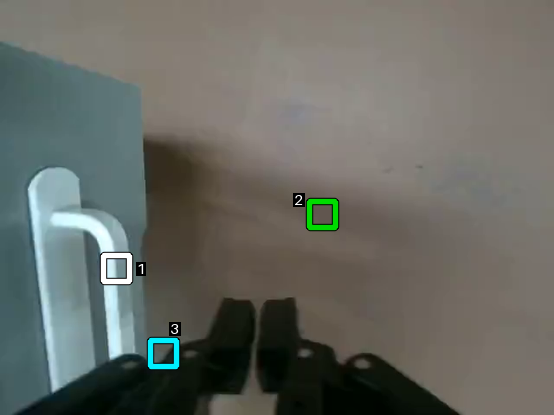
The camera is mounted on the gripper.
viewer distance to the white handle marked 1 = 16.0 centimetres
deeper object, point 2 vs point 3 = point 3
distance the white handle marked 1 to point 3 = 36.3 centimetres
